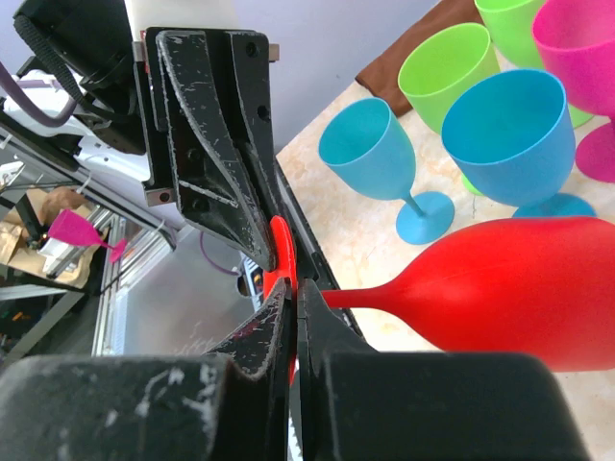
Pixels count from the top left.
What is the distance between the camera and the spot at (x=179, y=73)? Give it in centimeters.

Roughly 17 cm

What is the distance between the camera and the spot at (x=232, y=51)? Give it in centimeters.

Roughly 19 cm

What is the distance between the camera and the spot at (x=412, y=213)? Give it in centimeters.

Roughly 48 cm

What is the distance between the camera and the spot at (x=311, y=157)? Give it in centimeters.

Roughly 69 cm

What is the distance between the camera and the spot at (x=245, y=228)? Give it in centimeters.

Roughly 19 cm

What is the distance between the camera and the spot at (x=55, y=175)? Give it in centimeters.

Roughly 71 cm

